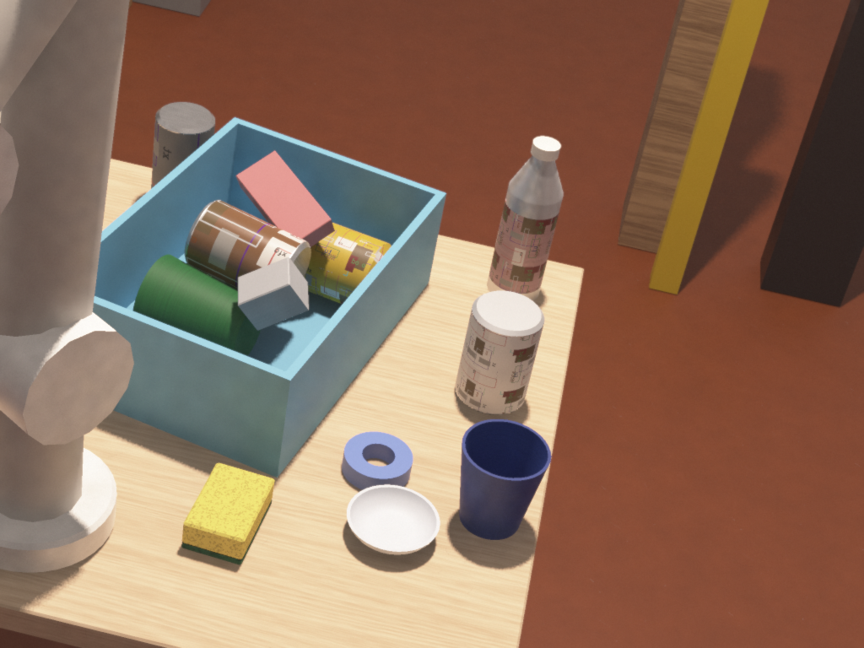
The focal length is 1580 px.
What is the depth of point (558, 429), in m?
2.83
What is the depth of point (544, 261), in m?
1.76
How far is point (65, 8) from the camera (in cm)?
106.5
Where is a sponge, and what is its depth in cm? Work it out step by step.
Location: (228, 514)
Edges: (197, 498), (258, 528)
Size in pixels = √((258 - 197)² + (528 - 498)²) = 68 px
Real size ≈ 6.1 cm
Depth = focal length × real size / size in pixels = 1580 × 6.1 / 68 = 141.7 cm
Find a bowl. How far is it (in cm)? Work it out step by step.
Location: (392, 519)
Edges: (348, 519), (439, 519)
Size in pixels = 439 - 348 = 91 px
Real size ≈ 8.4 cm
Depth = focal length × real size / size in pixels = 1580 × 8.4 / 91 = 145.8 cm
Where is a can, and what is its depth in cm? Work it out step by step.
Location: (240, 244)
Edges: (232, 285), (262, 220)
Size in pixels = √((262 - 232)² + (285 - 220)²) = 72 px
Real size ≈ 7.2 cm
Depth = focal length × real size / size in pixels = 1580 × 7.2 / 72 = 158.0 cm
